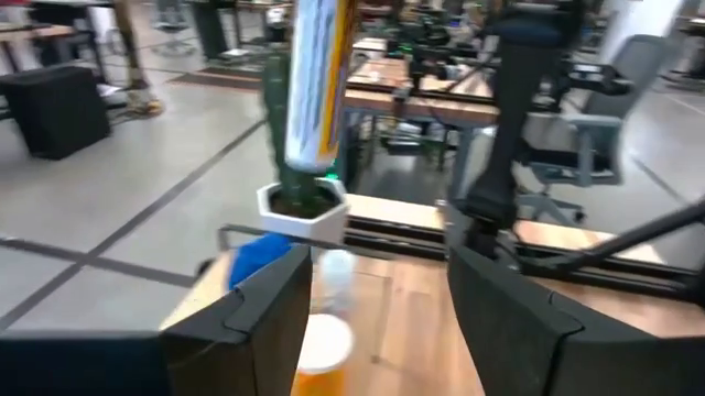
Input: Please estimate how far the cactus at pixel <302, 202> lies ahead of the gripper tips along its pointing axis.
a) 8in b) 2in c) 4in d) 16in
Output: d
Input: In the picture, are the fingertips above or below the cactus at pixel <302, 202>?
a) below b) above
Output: a
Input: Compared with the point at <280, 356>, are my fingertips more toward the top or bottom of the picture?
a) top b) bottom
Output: a
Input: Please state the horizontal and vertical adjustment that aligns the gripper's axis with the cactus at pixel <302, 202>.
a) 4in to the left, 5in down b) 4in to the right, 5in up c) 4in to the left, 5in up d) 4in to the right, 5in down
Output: a
